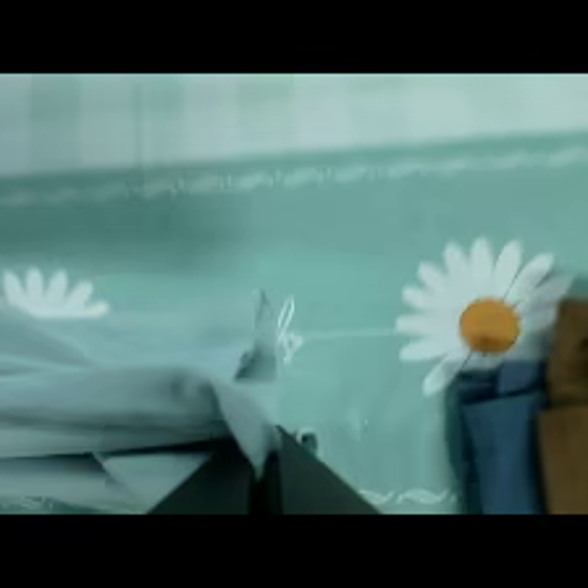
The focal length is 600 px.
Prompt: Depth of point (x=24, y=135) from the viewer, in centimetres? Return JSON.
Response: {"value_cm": 46.8}

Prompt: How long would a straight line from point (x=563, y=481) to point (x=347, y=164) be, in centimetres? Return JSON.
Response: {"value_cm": 25.3}

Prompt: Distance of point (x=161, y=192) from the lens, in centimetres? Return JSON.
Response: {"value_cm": 45.2}

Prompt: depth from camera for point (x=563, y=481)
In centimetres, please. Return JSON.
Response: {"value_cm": 36.8}

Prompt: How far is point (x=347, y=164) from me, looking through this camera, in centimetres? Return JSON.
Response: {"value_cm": 43.4}

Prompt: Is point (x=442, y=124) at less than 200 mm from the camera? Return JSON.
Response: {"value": false}

